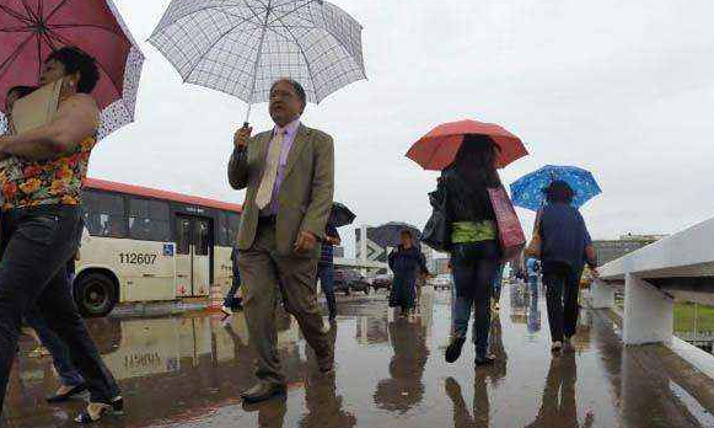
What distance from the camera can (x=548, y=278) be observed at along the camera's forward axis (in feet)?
19.0

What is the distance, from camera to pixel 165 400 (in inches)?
143

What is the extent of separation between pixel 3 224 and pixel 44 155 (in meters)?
0.40

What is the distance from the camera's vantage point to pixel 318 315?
383 cm

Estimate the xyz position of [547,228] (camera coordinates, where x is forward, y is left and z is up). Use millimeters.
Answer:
(5829, -1964, -146)

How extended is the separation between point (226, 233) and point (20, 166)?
12.7 m

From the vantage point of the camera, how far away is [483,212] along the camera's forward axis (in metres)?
4.69

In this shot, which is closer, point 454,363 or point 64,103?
point 64,103

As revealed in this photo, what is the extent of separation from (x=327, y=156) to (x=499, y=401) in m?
1.93

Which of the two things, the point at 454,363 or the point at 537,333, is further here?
the point at 537,333

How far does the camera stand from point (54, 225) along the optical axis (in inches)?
109

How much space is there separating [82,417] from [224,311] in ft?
21.6

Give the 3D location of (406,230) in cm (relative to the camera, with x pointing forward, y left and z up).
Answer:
(1026, -89, -30)

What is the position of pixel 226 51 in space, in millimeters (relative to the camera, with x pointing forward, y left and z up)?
(4171, 957, 1196)

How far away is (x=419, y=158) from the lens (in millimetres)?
5528

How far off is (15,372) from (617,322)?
8.37 meters

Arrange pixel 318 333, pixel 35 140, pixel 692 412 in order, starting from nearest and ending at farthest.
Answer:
1. pixel 35 140
2. pixel 692 412
3. pixel 318 333

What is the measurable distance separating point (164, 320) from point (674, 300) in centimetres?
766

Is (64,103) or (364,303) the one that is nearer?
(64,103)

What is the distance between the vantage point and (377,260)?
22.4 meters

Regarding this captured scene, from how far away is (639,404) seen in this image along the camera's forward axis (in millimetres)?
3535

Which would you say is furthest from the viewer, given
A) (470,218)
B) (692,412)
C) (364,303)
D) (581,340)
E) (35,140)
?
(364,303)

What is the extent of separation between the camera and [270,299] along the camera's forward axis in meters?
3.66
